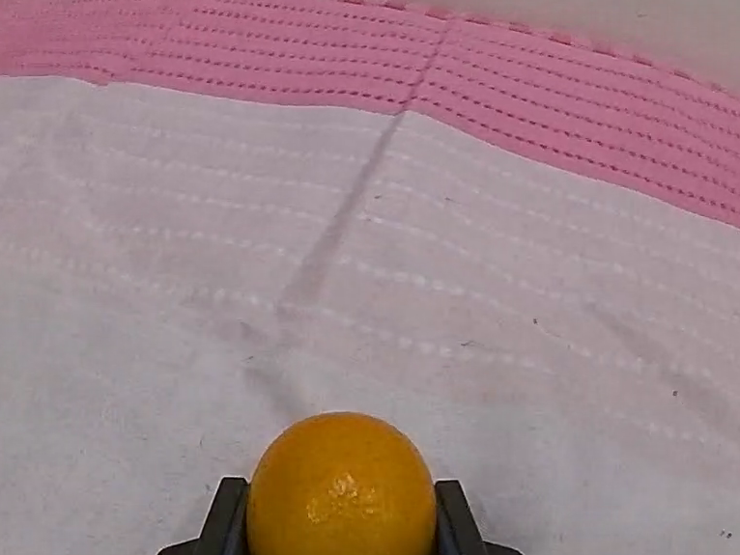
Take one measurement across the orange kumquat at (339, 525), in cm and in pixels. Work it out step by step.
Physical span ≈ 3.3 cm
Endpoints: (251, 552), (435, 498)
Span in pixels = √((435 - 251)² + (552 - 498)²) = 192 px
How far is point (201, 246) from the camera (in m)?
0.18
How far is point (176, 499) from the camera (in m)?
0.12
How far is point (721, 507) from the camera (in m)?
0.13
